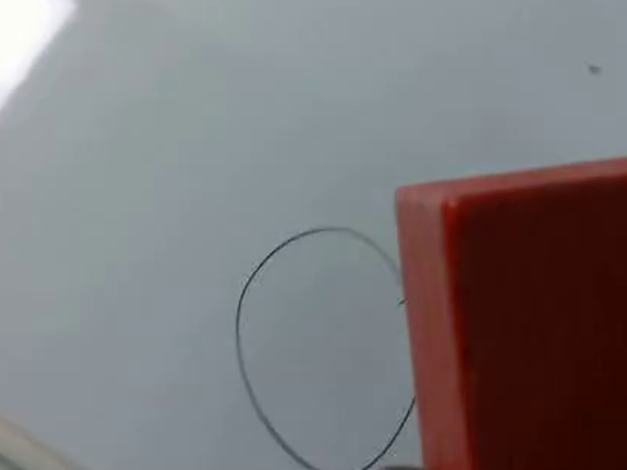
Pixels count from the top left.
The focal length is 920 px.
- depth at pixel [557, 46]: 45.7cm
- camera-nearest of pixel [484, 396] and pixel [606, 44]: pixel [484, 396]
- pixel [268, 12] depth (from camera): 48.1cm
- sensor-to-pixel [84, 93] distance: 47.9cm
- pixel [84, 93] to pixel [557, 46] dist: 23.6cm
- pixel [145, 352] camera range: 43.3cm
